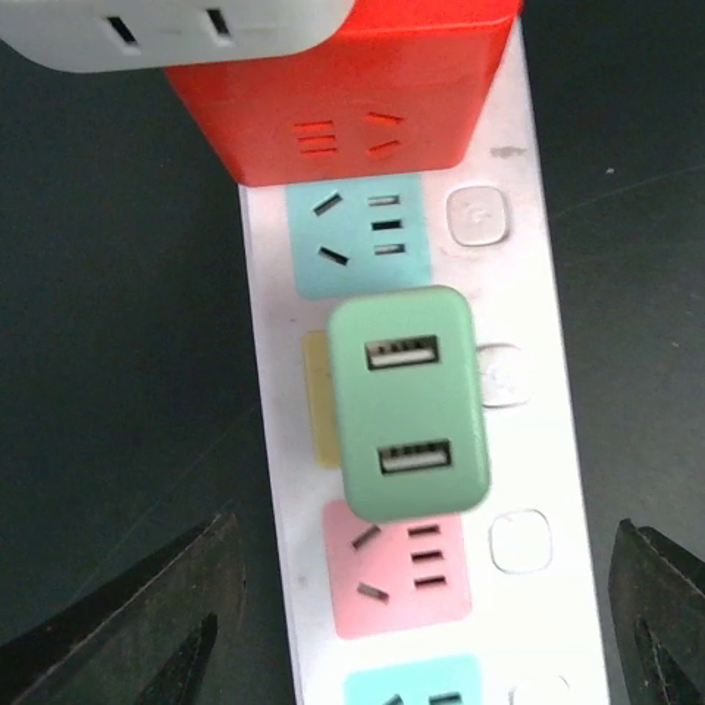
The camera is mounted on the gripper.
Q1. If the image gets a direction arrow showing which way the gripper must move to reach the white adapter @ (65, 35), does it point right or left?
A1. left

Q2. In a pixel editor, which arrow, left or right, would you hold to drag a marker placed on the white adapter @ (65, 35) over to the socket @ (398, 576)?
A2. right

Q3. If the robot must leave behind whichever item appears nearer the bottom of the photo, which of the white adapter @ (65, 35) or the socket does it take?
A3. the white adapter

